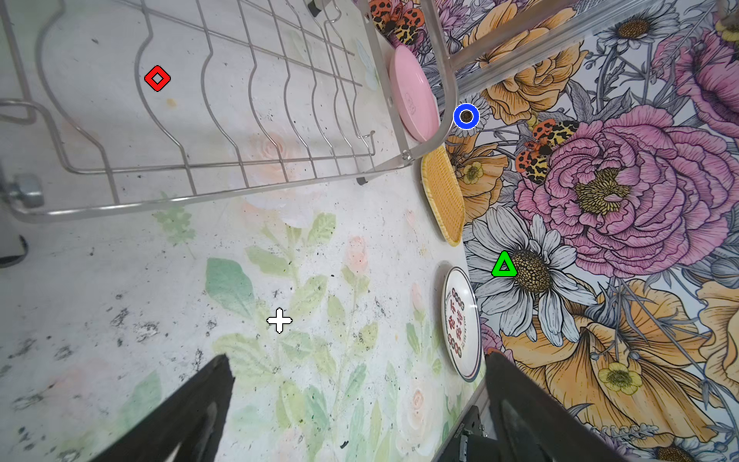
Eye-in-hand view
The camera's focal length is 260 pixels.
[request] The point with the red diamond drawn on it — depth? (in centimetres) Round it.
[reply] ~19 centimeters
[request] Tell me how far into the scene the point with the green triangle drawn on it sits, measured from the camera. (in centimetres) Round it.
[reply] ~70 centimeters
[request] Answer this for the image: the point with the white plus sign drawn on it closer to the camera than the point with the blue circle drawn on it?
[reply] yes
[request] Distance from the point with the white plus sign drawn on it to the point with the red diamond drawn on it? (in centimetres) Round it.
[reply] ~20 centimeters
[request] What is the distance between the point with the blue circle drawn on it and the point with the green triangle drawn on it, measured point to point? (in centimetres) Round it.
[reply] ~42 centimeters
